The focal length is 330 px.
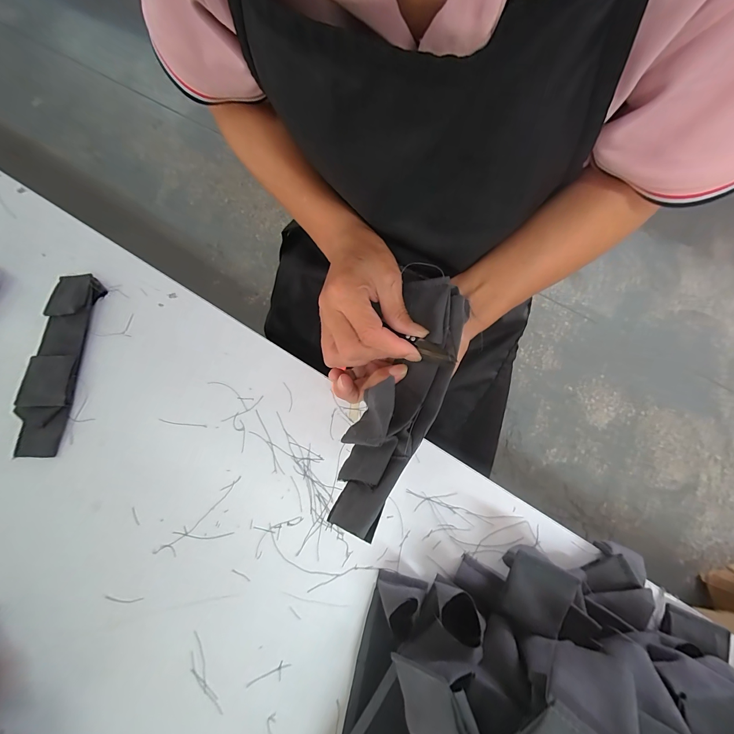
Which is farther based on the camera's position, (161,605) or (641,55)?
(161,605)

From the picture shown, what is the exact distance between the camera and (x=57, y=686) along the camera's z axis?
28.0 centimetres

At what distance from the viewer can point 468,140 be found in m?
0.185

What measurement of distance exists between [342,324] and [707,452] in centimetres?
150.9

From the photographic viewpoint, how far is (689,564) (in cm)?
99.2

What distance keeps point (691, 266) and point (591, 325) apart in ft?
1.950

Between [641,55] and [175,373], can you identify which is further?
[175,373]

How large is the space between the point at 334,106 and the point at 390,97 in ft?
0.094

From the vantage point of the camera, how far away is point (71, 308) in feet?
1.149

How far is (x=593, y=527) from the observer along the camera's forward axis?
1.024m

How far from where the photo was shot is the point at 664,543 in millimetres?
1011

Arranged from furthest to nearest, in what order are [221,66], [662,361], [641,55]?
[662,361] → [221,66] → [641,55]

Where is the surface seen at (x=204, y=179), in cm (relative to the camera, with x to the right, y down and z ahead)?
(-67.8, -78.1, 135.7)

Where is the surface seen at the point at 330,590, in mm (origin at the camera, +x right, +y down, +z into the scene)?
(-33, 201, 295)

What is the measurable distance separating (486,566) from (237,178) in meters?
1.560

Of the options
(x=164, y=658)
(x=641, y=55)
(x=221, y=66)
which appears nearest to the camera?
(x=641, y=55)

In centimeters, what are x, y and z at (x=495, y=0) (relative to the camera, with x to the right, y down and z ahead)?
(5.0, -14.4, 12.8)

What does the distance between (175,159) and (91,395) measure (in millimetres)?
1442

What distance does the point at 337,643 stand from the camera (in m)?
0.283

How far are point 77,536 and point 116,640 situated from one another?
0.328 ft

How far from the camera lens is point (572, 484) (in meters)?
1.056

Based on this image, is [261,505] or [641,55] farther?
[261,505]

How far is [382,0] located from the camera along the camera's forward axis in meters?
0.154
